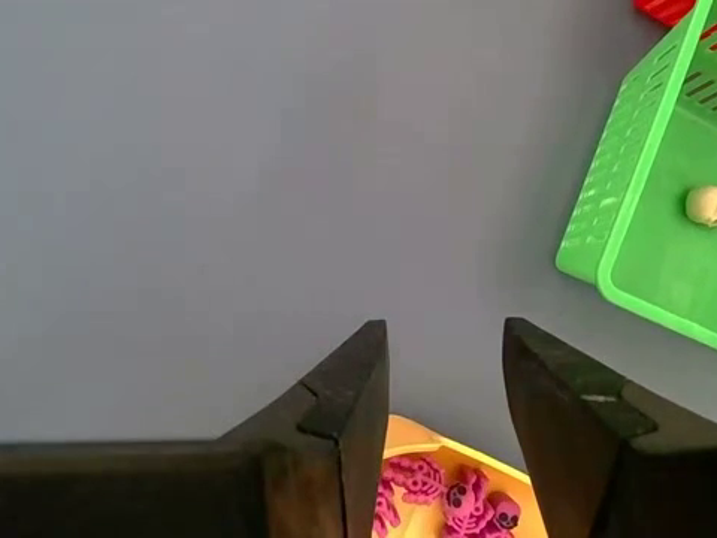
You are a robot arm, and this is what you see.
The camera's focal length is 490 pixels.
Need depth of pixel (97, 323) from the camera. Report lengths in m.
0.180 metres.

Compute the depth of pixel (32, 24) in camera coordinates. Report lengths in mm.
About 175 millimetres from the camera.

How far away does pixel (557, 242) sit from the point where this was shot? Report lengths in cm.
I'd estimate 19.8 centimetres.

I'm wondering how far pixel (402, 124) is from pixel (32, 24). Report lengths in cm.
~13.2 centimetres

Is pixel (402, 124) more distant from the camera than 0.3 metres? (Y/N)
N

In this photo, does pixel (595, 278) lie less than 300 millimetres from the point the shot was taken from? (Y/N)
Y

